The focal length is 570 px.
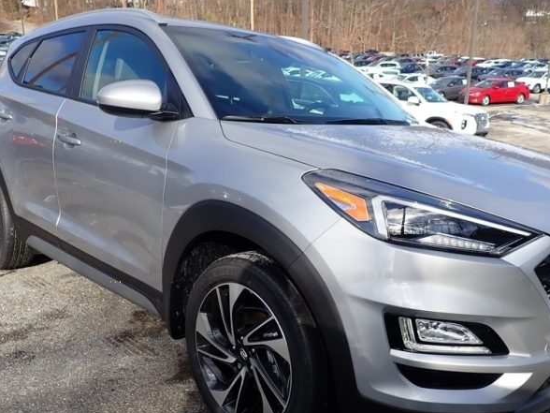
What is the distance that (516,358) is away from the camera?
184 centimetres

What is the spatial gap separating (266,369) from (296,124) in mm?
1102

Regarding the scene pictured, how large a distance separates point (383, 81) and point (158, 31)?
1419 cm

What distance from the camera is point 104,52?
330 cm

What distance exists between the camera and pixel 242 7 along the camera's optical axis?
49190 mm

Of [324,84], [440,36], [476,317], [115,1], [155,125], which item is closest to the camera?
[476,317]

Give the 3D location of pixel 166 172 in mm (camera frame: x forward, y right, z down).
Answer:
(2578, -482, -148)

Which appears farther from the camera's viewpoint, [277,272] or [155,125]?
[155,125]

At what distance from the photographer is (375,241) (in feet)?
6.11

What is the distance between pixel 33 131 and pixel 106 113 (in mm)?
849

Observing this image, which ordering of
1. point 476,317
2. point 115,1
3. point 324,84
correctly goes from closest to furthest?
point 476,317 → point 324,84 → point 115,1

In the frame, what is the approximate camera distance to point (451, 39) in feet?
243

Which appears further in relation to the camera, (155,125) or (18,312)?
(18,312)

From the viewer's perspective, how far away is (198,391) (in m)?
2.68

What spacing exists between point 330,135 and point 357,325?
92cm

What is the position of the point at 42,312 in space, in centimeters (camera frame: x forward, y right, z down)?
(371, -149, 68)

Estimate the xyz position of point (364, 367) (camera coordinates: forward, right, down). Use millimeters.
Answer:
(1898, 300, 541)

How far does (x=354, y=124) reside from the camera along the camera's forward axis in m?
2.88

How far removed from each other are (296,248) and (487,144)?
139 centimetres

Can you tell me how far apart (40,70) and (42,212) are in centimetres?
95

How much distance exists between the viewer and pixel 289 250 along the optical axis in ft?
6.62

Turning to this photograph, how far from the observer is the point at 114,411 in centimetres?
262

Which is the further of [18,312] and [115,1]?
[115,1]
